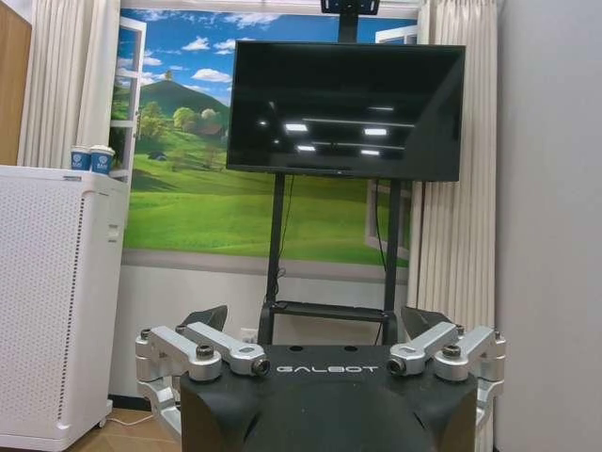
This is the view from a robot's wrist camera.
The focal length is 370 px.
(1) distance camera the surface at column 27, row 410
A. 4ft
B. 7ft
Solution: A.
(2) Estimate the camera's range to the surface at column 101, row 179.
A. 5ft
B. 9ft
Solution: A.
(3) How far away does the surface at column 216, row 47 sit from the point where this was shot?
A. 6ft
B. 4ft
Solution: A.
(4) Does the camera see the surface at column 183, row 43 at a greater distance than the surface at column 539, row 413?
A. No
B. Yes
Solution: B.
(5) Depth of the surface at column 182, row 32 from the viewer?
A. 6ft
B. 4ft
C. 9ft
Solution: A.
